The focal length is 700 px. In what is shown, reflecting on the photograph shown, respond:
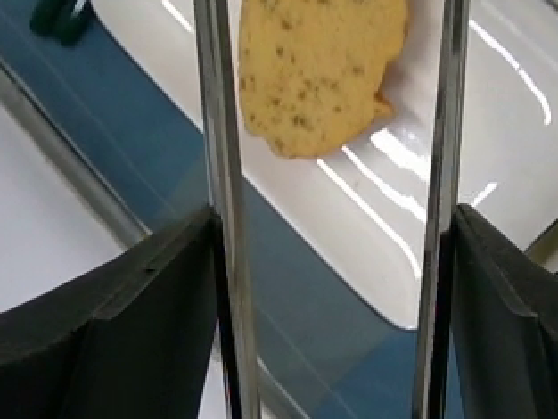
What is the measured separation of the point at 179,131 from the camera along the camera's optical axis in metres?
0.391

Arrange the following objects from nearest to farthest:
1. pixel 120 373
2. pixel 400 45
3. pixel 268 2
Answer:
1. pixel 120 373
2. pixel 400 45
3. pixel 268 2

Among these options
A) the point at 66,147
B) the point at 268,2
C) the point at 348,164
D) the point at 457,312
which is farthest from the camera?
the point at 66,147

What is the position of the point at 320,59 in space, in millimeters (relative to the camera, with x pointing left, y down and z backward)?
(-18, -66, -303)

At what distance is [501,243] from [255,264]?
27.7 centimetres

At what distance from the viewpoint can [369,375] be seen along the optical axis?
0.365 m

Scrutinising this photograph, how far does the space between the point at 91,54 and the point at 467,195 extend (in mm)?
234

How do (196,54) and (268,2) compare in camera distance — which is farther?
(196,54)

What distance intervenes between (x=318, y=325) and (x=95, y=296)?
0.283 meters

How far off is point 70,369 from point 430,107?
0.823ft

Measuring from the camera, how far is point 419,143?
1.021 ft

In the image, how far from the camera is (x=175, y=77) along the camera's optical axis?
357 mm

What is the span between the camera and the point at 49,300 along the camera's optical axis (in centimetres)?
9.8

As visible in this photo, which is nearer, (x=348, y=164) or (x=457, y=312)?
(x=457, y=312)

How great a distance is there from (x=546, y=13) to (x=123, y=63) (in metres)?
0.239

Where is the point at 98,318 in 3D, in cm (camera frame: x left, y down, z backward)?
(2.1, 1.3, -8.9)

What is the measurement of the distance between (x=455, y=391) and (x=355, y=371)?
0.053 m

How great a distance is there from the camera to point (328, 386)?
379mm

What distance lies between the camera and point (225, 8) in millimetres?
343

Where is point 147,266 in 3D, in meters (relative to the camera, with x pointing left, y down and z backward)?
(0.019, 0.008, -0.109)

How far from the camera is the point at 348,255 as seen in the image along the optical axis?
32.9cm

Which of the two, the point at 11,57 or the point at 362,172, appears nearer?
the point at 362,172

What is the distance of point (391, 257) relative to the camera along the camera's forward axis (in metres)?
0.328
